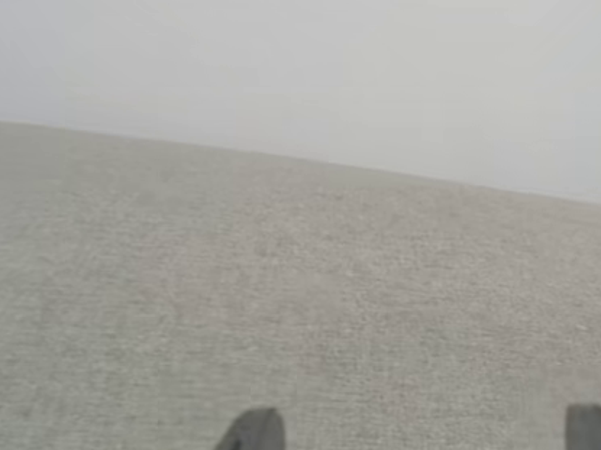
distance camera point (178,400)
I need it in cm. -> 23.6
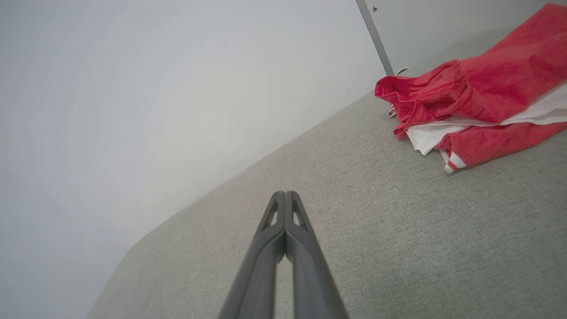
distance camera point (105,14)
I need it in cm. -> 46.5
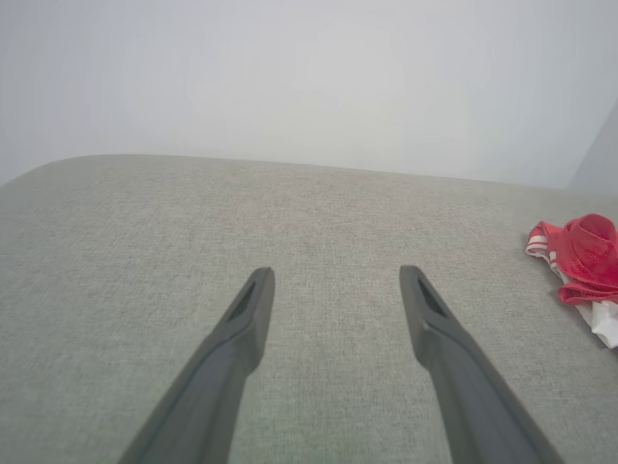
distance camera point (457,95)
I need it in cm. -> 56.8
